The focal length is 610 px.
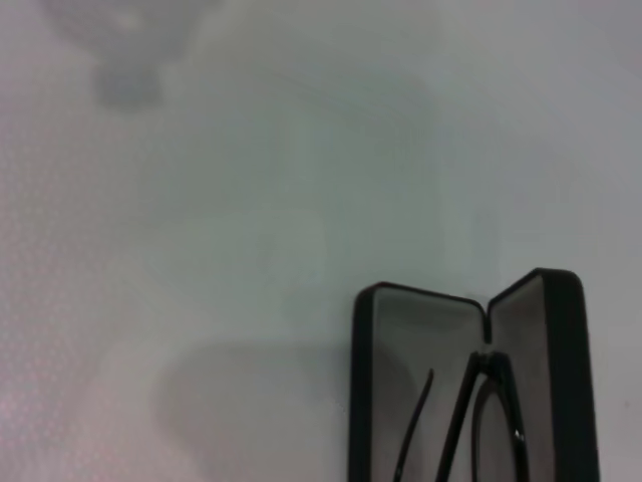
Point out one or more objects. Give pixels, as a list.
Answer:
- glasses (482, 422)

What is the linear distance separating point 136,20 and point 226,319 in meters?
0.131

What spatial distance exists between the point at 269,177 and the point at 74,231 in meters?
0.085

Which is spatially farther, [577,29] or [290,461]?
[577,29]

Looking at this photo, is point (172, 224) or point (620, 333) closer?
point (172, 224)

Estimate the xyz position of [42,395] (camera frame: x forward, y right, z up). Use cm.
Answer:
(20.5, -9.5, -5.1)

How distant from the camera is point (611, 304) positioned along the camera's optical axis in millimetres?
359

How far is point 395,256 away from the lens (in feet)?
0.958

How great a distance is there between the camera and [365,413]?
25.3 centimetres

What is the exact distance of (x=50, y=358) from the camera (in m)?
0.209

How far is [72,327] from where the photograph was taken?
215mm

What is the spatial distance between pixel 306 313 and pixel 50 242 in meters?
0.104

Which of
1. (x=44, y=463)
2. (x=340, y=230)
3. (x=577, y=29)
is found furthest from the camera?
(x=577, y=29)

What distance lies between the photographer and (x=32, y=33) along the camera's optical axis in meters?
0.235

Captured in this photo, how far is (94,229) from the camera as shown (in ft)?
0.747

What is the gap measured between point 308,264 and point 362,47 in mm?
124

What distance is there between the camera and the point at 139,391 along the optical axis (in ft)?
0.724

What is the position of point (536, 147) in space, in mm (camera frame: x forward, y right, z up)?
(363, 124, 57)
